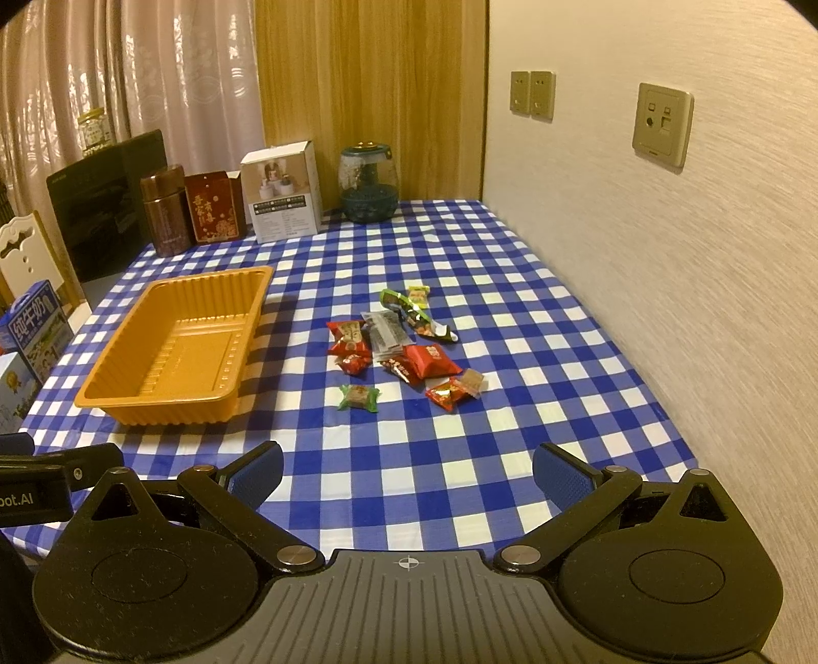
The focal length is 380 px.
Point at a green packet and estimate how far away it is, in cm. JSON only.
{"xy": [356, 395], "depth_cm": 39.0}
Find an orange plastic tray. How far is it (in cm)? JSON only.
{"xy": [174, 360], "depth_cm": 45.8}
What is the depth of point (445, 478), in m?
0.33
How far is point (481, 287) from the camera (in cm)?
57.6
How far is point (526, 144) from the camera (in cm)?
61.7
